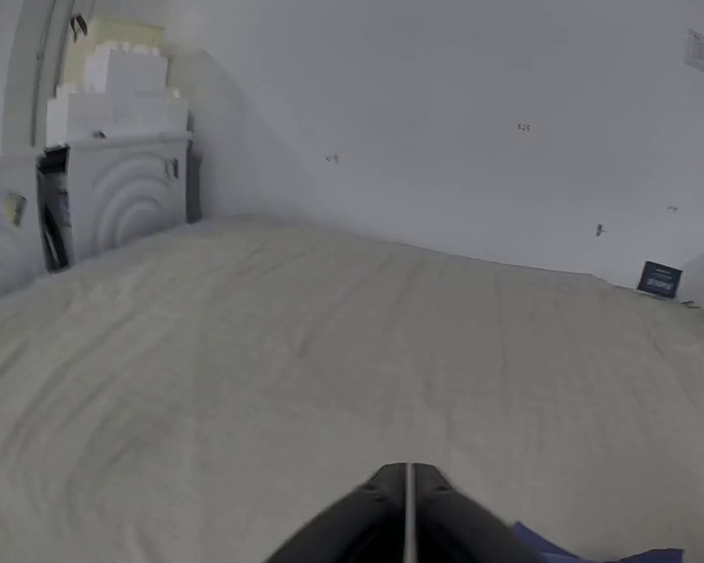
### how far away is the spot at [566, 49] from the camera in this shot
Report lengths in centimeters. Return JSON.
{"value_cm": 84.8}

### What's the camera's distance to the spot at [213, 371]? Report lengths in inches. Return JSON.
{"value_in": 17.4}

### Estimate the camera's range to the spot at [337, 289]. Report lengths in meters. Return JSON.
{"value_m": 0.720}

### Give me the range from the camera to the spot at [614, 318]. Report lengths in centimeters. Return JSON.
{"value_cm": 69.1}

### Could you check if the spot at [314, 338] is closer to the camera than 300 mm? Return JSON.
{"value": false}

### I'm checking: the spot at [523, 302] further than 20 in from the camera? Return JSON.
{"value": true}

